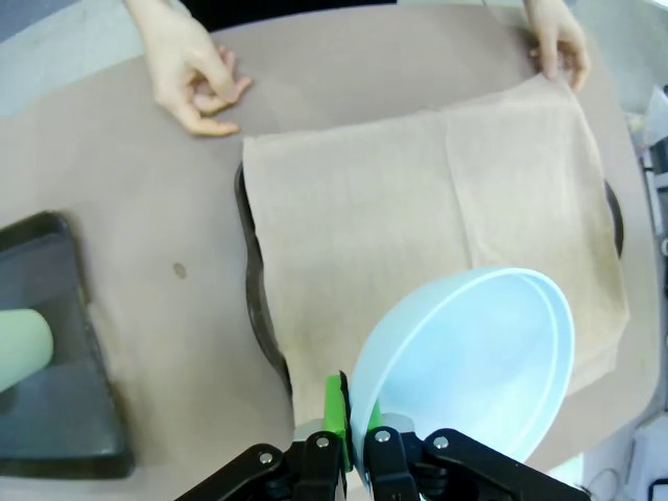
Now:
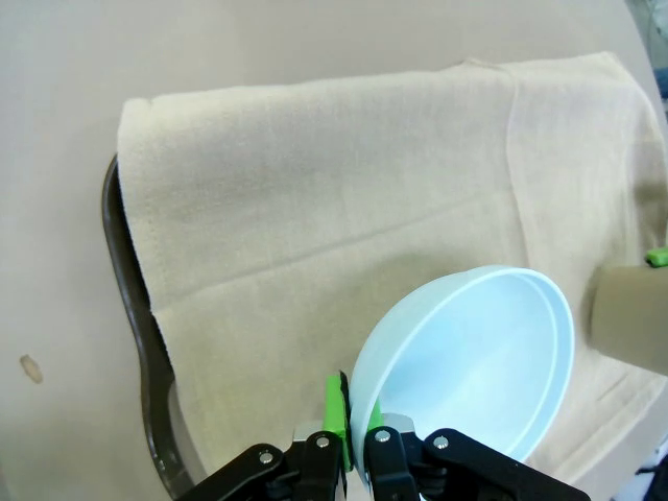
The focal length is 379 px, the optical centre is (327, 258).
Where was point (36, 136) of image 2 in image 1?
[190, 159]
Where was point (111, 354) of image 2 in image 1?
[225, 263]
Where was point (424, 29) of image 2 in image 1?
[395, 92]
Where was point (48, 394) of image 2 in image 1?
[187, 283]
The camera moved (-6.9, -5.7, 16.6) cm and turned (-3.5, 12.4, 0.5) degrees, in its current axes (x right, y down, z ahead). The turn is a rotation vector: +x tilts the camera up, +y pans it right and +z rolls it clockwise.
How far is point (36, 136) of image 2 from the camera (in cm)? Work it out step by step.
Match in image 1: (190, 159)
Lens distortion: too large to triangulate
Estimated depth ≈ 12.6 cm
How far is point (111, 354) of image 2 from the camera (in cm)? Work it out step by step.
Match in image 1: (225, 263)
Lens distortion: too large to triangulate
Estimated depth ≈ 14.6 cm
